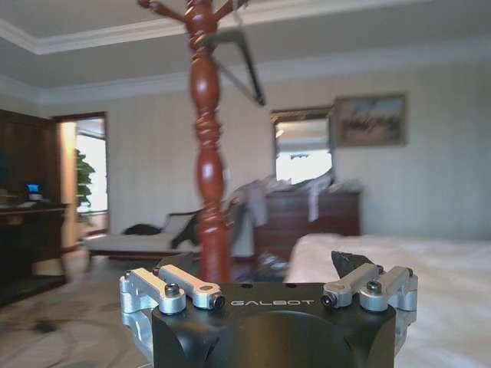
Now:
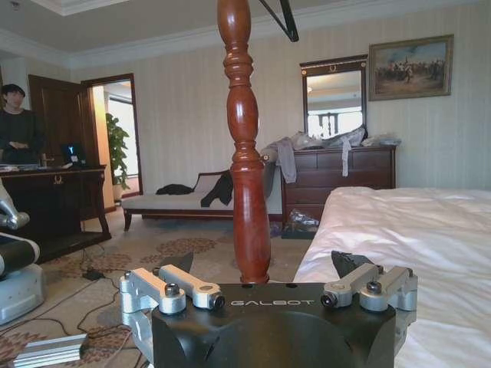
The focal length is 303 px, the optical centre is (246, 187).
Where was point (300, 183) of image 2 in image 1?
[270, 225]
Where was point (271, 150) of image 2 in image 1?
[241, 193]
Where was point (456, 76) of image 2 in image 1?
[411, 129]
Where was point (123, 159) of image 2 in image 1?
[88, 196]
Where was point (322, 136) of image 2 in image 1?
[291, 181]
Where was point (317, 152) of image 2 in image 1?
[286, 195]
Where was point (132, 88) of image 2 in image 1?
[105, 125]
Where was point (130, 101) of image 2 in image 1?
[101, 137]
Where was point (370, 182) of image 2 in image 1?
[338, 226]
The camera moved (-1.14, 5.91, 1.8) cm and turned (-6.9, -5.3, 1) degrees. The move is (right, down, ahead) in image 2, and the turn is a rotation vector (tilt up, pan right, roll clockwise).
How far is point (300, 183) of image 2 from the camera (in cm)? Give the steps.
Match in image 1: (270, 225)
Lens distortion: small
With the camera's turn undone = (270, 225) rotated by (6.9, 5.3, -1) degrees = (299, 188)
Disparity in y = 188 − 183 = 5 px, too small to triangulate
Depth ≈ 326.8 cm
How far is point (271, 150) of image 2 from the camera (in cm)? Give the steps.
Match in image 1: (241, 193)
Lens distortion: small
With the camera's turn undone = (241, 193) rotated by (6.9, 5.3, -1) degrees = (269, 156)
Disparity in y = 156 − 150 = 6 px, too small to triangulate
Depth ≈ 320.0 cm
